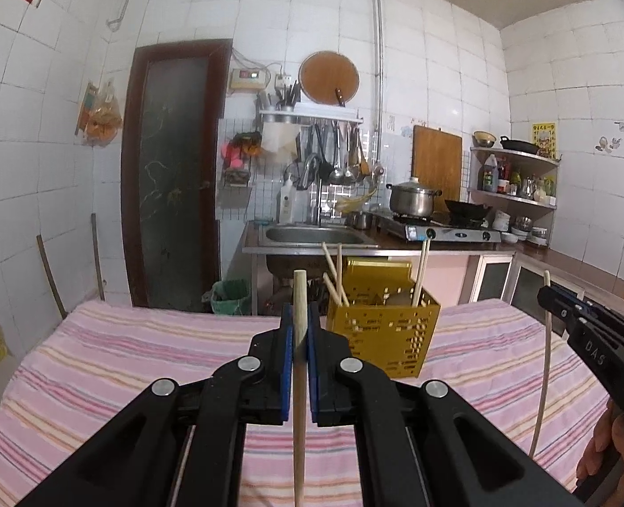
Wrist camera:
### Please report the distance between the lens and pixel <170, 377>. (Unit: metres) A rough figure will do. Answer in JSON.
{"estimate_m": 0.3}

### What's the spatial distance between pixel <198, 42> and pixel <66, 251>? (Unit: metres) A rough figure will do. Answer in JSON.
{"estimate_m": 1.5}

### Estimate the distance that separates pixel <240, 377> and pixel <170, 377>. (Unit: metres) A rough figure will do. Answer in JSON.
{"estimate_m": 0.3}

